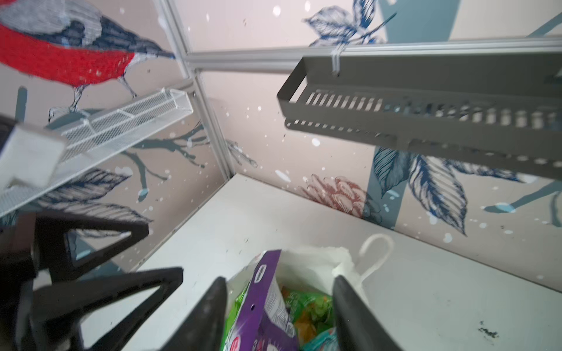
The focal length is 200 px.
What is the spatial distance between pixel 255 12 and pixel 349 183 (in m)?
0.46

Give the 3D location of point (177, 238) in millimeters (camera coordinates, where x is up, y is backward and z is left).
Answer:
(-197, -629, 329)

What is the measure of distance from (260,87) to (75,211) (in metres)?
0.55

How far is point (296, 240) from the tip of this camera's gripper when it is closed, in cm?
49.0

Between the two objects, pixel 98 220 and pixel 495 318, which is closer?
pixel 98 220

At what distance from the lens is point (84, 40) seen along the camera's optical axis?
1.398ft

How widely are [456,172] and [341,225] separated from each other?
29.3cm

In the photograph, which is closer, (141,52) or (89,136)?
(89,136)

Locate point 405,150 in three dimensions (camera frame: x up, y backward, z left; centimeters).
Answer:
(2.8, -27.1, -17.2)

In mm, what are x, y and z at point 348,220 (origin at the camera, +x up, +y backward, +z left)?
(-133, -588, -202)

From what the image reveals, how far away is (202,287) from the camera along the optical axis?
50.4 cm

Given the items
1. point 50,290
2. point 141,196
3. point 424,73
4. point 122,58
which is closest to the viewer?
point 50,290

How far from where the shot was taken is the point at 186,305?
1.563 feet

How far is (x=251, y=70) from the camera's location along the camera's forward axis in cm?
52.6

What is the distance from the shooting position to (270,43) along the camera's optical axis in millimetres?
456

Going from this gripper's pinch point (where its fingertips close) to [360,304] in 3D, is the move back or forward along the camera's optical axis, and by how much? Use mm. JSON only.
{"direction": "back", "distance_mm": 21}

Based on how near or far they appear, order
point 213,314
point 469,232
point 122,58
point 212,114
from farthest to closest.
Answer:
point 212,114
point 122,58
point 469,232
point 213,314

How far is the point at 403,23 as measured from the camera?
0.32 meters

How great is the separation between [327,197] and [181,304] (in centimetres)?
48.1

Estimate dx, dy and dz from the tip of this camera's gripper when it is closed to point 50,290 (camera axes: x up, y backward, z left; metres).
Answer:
(-0.007, -0.008, 0.118)

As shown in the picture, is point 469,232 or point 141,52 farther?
point 141,52

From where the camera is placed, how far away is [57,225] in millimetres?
161

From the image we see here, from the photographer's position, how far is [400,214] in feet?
1.73

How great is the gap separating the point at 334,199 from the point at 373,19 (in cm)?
43.8

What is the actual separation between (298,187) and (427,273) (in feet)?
1.32

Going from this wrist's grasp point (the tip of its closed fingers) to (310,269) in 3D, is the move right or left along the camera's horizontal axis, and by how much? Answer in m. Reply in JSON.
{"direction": "right", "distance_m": 0.047}

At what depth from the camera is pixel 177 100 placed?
545mm
